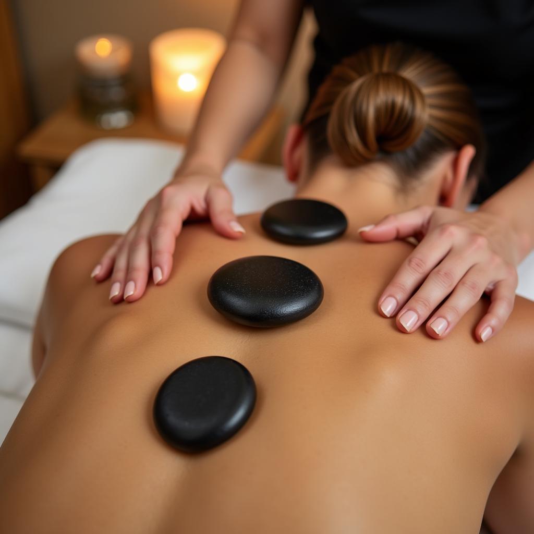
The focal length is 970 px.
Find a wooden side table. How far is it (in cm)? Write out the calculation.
Location: (145, 124)
Endpoints: (19, 143), (280, 131)
Apparent span = sqrt((280 - 19)^2 + (143 - 131)^2) = 261 px
True span: about 32.9 cm
Depth = focal length * true span / apparent span = 970 * 32.9 / 261 = 122.3 cm
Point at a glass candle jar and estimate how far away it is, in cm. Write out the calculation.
Location: (106, 81)
Endpoints: (100, 35), (112, 128)
Apparent span = sqrt((112 - 100)^2 + (128 - 35)^2) = 94 px
True span: about 11.7 cm
Depth = focal length * true span / apparent span = 970 * 11.7 / 94 = 120.7 cm
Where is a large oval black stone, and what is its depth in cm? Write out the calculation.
Location: (264, 291)
Endpoints: (207, 290), (322, 292)
Apparent span = sqrt((322 - 207)^2 + (292 - 290)^2) = 115 px
True span: about 7.6 cm
Depth = focal length * true span / apparent span = 970 * 7.6 / 115 = 64.1 cm
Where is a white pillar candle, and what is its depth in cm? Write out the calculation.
Location: (183, 73)
Endpoints: (169, 129), (194, 28)
Apparent span = sqrt((194 - 169)^2 + (129 - 28)^2) = 104 px
True span: about 12.5 cm
Depth = focal length * true span / apparent span = 970 * 12.5 / 104 = 116.6 cm
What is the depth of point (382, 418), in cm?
61.1
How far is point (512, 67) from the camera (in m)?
0.82
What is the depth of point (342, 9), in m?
0.83
